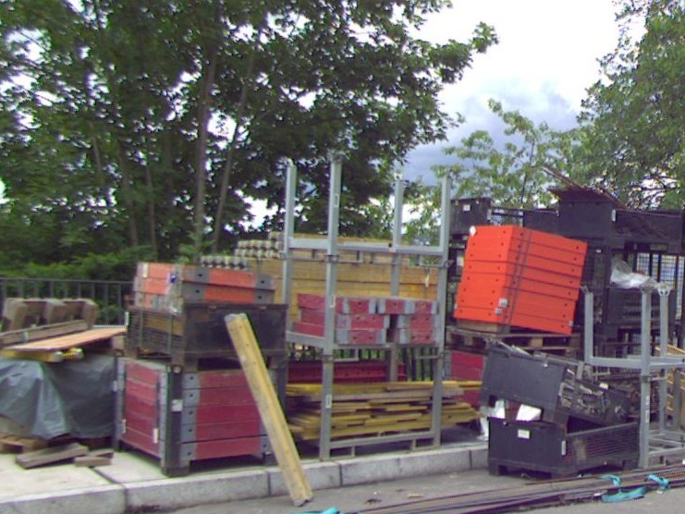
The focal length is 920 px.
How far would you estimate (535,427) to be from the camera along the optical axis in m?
7.50

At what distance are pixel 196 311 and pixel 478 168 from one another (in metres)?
12.8

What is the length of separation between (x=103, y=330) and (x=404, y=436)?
2706 mm

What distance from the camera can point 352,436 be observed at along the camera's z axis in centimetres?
773

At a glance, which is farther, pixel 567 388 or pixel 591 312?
pixel 591 312

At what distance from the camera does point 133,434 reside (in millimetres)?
7773

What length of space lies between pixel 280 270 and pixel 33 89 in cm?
539

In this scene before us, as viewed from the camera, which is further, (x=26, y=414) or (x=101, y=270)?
(x=101, y=270)

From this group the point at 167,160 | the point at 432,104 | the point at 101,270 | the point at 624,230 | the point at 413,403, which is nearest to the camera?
the point at 413,403

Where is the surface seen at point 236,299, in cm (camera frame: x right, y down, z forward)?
(-77, 32, 724)

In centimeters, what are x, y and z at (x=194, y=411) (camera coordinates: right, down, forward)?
(-105, 110, 706)

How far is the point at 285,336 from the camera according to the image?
816 cm

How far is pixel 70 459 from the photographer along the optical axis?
293 inches

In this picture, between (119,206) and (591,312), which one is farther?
(119,206)

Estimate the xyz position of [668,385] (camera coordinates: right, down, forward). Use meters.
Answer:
(3.62, 1.37, 9.74)

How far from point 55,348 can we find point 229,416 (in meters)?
1.45

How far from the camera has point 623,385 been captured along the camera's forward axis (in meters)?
9.51

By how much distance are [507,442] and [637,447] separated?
50.3 inches

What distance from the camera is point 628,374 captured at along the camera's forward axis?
956 cm

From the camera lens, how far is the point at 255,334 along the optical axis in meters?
7.14

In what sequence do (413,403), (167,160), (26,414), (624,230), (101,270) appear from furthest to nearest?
1. (167,160)
2. (101,270)
3. (624,230)
4. (413,403)
5. (26,414)

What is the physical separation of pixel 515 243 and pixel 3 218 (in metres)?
5.39

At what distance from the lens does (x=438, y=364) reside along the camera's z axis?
818cm
